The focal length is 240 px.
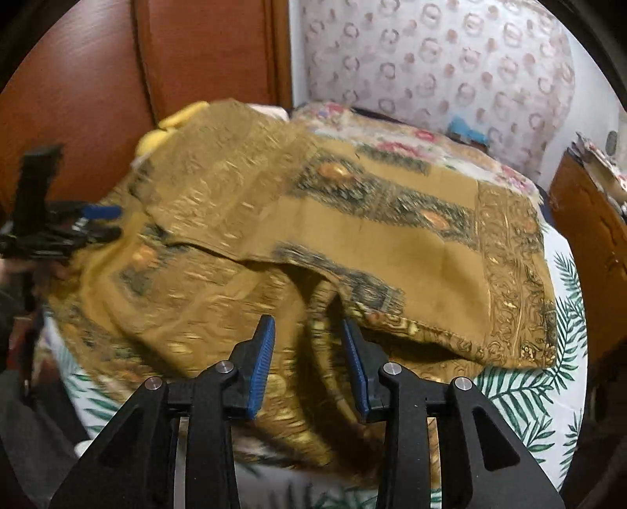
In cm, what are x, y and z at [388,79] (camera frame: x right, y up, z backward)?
(65.9, 143.8, -144.7)

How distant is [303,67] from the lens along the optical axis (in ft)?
5.52

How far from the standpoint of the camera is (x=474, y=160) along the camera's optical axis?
914mm

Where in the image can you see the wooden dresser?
(588, 242)

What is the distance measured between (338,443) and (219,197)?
238mm

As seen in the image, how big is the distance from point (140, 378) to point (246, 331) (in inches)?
3.47

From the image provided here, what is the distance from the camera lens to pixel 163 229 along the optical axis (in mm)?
202

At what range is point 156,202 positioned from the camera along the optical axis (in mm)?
222

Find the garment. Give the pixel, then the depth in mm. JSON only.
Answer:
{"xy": [392, 242], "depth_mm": 188}

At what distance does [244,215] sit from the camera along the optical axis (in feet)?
0.73

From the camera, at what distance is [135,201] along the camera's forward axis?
248mm

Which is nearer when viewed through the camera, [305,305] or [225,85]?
[305,305]

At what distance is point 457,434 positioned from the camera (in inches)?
1.80

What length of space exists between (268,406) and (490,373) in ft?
0.48

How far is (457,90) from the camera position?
1.21 m

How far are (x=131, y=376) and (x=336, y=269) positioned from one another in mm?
168

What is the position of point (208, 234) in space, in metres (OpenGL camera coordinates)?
(-0.088, 0.022, -0.205)

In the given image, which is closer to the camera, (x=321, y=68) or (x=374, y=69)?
(x=374, y=69)

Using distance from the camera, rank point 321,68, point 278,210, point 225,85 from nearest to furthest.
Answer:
point 278,210 → point 225,85 → point 321,68
